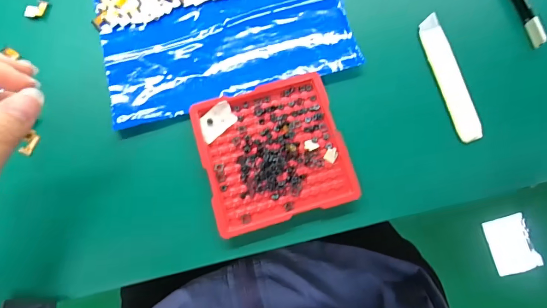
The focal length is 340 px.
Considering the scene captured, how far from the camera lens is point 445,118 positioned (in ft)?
0.835

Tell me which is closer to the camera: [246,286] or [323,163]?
[323,163]

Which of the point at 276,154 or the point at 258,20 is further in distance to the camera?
the point at 258,20

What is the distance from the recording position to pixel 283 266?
0.308 metres

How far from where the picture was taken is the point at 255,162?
0.810 ft

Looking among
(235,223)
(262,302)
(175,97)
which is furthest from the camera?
(262,302)

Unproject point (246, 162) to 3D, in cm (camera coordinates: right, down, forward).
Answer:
(-1.9, 0.6, 24.4)

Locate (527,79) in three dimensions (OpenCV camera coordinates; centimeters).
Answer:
(20.1, -5.9, 27.0)

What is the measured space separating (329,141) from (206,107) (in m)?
0.095

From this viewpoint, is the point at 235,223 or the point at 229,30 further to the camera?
the point at 229,30

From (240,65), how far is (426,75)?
0.145 meters

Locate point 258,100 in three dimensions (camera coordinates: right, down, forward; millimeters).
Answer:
(-12, -40, 257)

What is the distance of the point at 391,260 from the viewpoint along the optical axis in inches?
13.80

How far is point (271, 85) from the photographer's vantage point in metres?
0.257

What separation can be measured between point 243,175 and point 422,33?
179 millimetres

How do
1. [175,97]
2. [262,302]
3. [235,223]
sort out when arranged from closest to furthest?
[235,223], [175,97], [262,302]

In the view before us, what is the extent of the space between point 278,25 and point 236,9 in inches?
1.46

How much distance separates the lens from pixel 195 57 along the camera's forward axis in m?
0.273

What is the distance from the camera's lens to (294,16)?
0.909ft

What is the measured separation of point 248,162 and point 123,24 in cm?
15.4

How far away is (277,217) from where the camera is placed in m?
0.235

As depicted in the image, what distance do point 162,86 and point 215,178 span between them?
8.7 centimetres

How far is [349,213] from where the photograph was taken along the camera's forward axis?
0.242 metres
